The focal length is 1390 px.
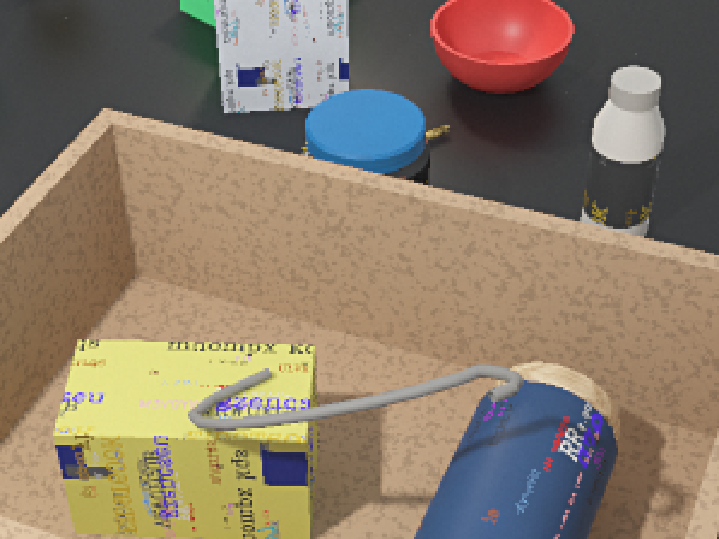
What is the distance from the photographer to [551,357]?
0.794 metres

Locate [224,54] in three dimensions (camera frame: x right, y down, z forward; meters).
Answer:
(-0.097, -0.154, 1.000)

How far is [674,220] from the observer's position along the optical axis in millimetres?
935

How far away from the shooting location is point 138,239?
34.21 inches

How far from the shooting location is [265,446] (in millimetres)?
679

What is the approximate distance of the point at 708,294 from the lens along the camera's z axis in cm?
72.4

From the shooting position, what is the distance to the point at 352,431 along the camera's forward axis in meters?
0.787

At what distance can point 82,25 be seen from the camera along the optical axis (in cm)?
113.0

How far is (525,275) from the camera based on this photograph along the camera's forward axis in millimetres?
764

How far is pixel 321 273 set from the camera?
824 millimetres
